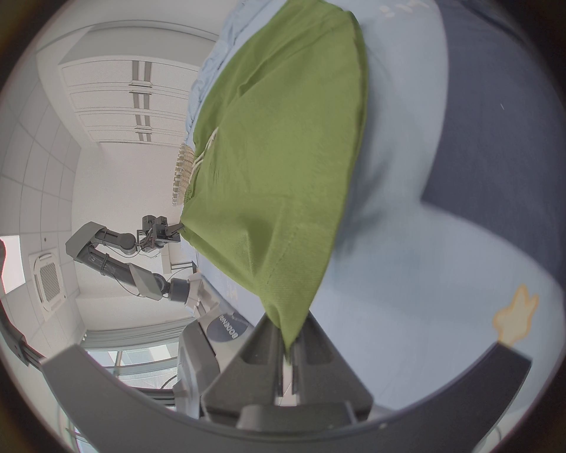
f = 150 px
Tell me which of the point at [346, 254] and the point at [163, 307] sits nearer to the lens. The point at [346, 254]
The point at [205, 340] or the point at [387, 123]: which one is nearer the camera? The point at [387, 123]
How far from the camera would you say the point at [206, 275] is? 42.6cm
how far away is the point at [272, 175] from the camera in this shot 13.5cm
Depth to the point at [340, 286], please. 10.4cm
